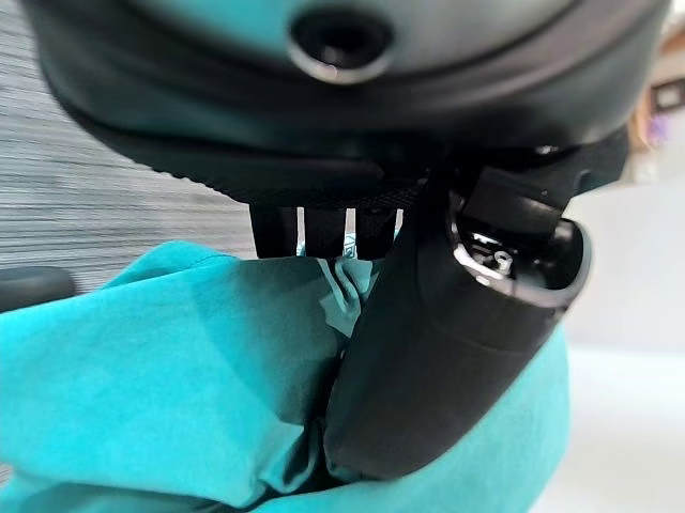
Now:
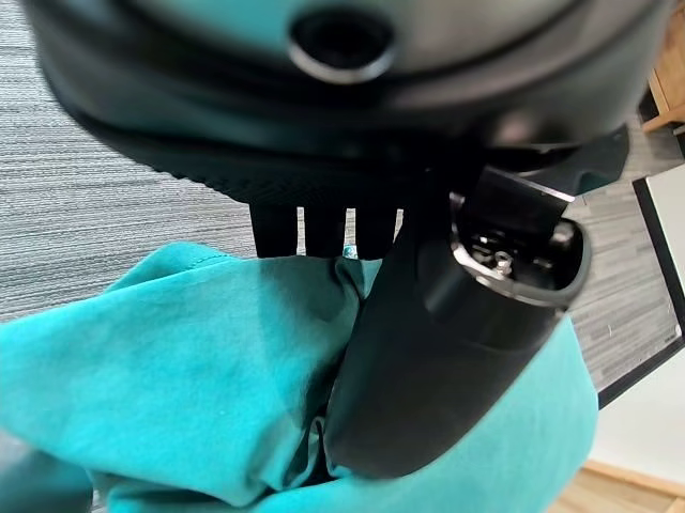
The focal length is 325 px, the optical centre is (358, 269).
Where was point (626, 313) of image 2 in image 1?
hidden
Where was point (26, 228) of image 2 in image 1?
out of view
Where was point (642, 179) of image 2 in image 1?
hidden
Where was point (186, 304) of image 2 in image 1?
moved
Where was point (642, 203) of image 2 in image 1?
hidden
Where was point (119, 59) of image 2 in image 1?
on the gripper
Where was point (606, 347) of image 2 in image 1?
hidden
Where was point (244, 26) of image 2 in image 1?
on the gripper
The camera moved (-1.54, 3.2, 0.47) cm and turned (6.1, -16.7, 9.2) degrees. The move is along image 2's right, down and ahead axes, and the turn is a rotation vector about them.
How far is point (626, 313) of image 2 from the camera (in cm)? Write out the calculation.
Same point in image 1: hidden, so can't triangulate
Estimated depth ~ 100.8 cm
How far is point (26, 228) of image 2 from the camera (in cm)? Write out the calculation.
Same point in image 1: out of view, so can't triangulate
Estimated depth ~ 48.4 cm
